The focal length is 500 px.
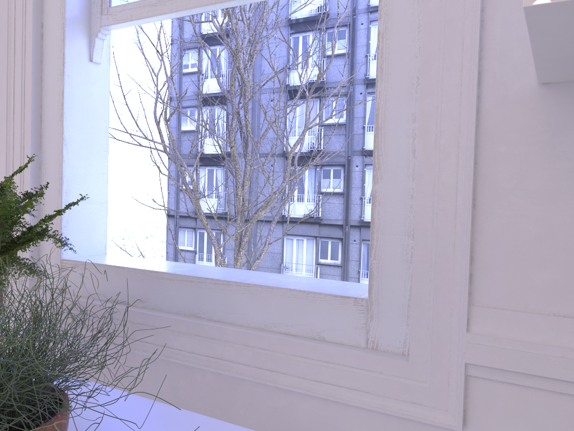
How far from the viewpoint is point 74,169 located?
1.61m

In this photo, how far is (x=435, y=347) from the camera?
971 millimetres

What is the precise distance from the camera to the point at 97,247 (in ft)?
5.57

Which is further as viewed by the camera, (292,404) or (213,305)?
(213,305)

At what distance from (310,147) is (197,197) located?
2.07 meters

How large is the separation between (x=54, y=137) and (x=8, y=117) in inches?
7.1

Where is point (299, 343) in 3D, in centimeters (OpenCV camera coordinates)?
(3, 29, 112)

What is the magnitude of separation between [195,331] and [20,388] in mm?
627

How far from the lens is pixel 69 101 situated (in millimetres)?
1577

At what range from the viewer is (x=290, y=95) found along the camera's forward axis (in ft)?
16.1

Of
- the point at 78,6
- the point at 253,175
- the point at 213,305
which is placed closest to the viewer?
the point at 213,305

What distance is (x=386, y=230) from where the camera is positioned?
1.06m

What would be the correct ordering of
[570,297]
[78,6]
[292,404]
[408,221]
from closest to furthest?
[570,297] → [408,221] → [292,404] → [78,6]

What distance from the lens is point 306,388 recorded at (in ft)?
3.61

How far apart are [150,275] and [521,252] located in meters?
0.95

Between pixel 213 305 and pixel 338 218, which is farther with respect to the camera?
pixel 338 218

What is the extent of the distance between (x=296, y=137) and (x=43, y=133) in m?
3.44

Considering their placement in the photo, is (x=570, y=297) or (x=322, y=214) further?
(x=322, y=214)

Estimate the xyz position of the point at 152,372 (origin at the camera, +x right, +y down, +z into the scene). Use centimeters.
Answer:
(-36, 42, 134)

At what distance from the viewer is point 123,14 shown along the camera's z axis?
1561mm

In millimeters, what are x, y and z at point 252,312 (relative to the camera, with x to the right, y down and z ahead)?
(-85, 239, 1228)

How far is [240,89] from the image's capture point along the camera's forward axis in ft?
10.5

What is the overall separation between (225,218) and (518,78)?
4.57 m
